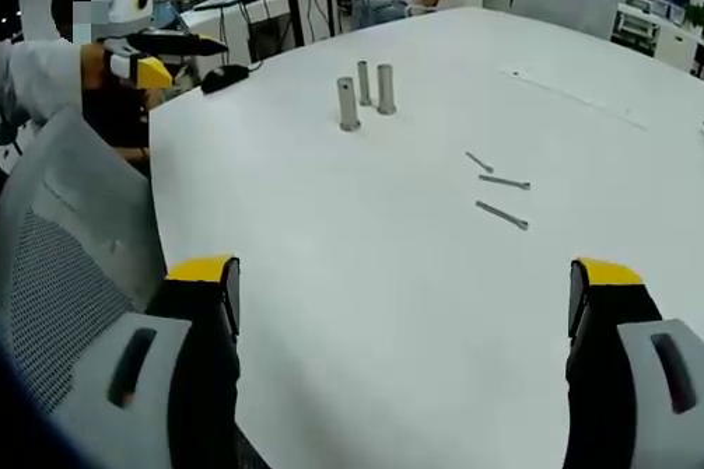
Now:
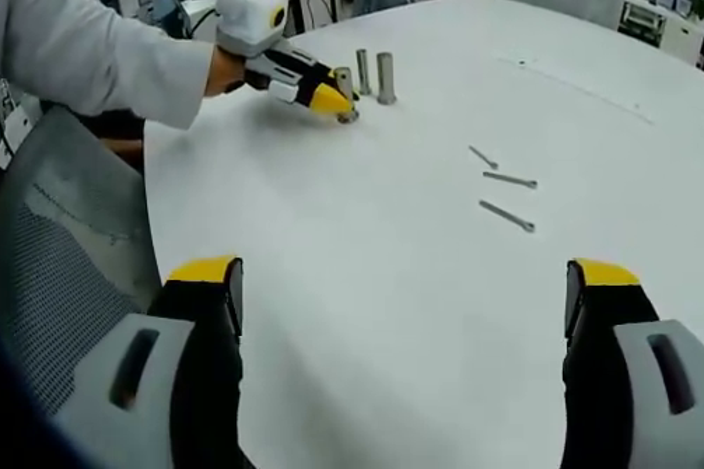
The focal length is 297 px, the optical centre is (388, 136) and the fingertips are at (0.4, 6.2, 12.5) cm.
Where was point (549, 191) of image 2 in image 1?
[541, 193]
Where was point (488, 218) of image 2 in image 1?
[484, 218]
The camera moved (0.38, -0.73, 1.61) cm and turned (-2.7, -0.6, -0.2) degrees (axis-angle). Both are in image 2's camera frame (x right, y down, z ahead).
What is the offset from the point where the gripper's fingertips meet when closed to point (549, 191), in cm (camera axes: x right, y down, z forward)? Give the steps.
Same point in image 1: (541, 193)
Lens distortion: too large to triangulate
Depth by eye ≈ 24.3 cm
Right of the camera ≈ 15.0 cm
Down from the camera ≈ 5.1 cm
From the fingertips = (right, down, depth) - fingertips = (15.0, 5.1, 24.3) - (0.4, 6.2, 12.5) = (14.6, -1.1, 11.8) cm
Between the fingers? no
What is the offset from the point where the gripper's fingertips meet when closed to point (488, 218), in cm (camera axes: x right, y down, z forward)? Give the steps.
Same point in image 1: (484, 218)
Lens distortion: small
Without the rotation = (484, 218) rotated by (2.7, 0.6, 0.2) degrees = (486, 204)
Parallax in y = 204 - 218 = -14 px
Pixels from centre = 204 - 136 = 68 px
Depth = (focal length · move down - pixels from centre · move ahead) / parallax = (297 · (-0.73) - 68 · 1.61) / (-14) = (-216.81 - 109.48) / (-14) = -326.29 / (-14) = 23.3 cm
Right of the camera ≈ 8.5 cm
Down from the camera ≈ 6.9 cm
From the fingertips = (right, down, depth) - fingertips = (8.5, 6.9, 23.3) - (0.4, 6.2, 12.5) = (8.1, 0.7, 10.8) cm
Between the fingers? no
